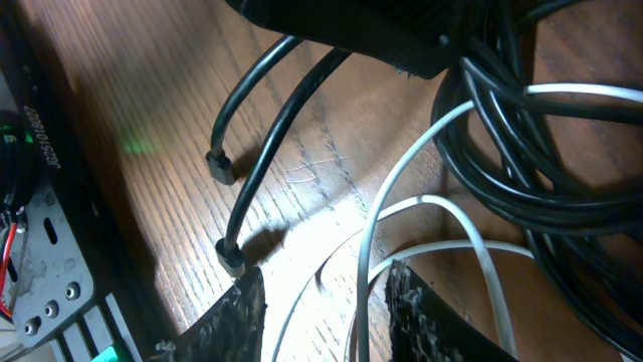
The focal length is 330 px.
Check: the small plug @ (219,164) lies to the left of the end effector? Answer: yes
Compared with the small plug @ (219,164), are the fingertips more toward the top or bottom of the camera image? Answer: bottom
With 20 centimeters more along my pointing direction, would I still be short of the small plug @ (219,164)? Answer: no
